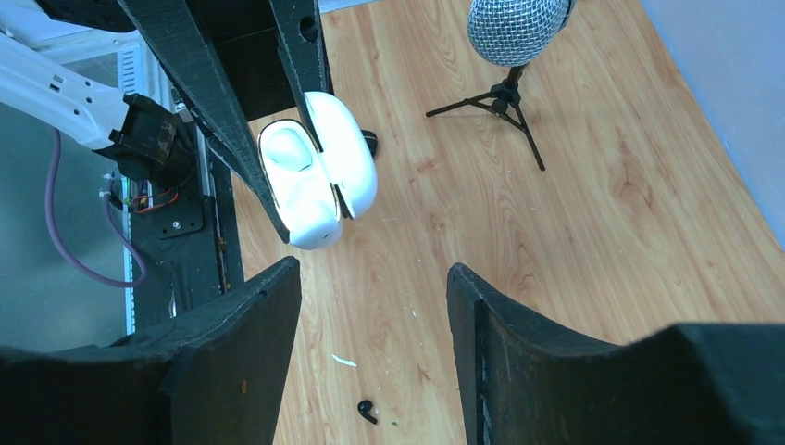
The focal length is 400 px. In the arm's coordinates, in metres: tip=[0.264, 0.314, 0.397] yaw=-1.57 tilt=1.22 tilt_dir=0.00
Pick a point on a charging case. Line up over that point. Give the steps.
Charging case: at (319, 180)
Going straight down, the gripper lands at: (387, 334)
Gap right in the image ≈ -0.020 m
Gap up in the image ≈ 0.031 m
Image right, in the arm's axes = (cos(yaw), sin(yaw)) = (cos(-1.57), sin(-1.57)) = (0.001, -1.000)
Image up, in the arm's axes = (-sin(yaw), cos(yaw)) = (1.000, 0.001)
Move = gap right × image right + gap up × image up = -0.020 × (0.001, -1.000) + 0.031 × (1.000, 0.001) = (0.031, 0.020) m
Goal = tip + move = (0.264, 0.314) + (0.031, 0.020) = (0.295, 0.334) m
Distance to move = √(0.031² + 0.020²) = 0.037 m
Lined up before the move (within 0.02 m)? 0.037 ≥ 0.02, so no
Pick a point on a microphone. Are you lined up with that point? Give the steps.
Microphone: at (514, 27)
Going straight down, the gripper lands at: (387, 334)
Gap right in the image ≈ 0.063 m
Gap up in the image ≈ 0.110 m
Image right, in the arm's axes = (cos(yaw), sin(yaw)) = (cos(-1.57), sin(-1.57)) = (0.001, -1.000)
Image up, in the arm's axes = (-sin(yaw), cos(yaw)) = (1.000, 0.001)
Move = gap right × image right + gap up × image up = 0.063 × (0.001, -1.000) + 0.110 × (1.000, 0.001) = (0.110, -0.063) m
Goal = tip + move = (0.264, 0.314) + (0.110, -0.063) = (0.374, 0.251) m
Distance to move = √(0.110² + (-0.063)²) = 0.127 m
Lined up (within 0.02 m)? 0.127 ≥ 0.02, so no
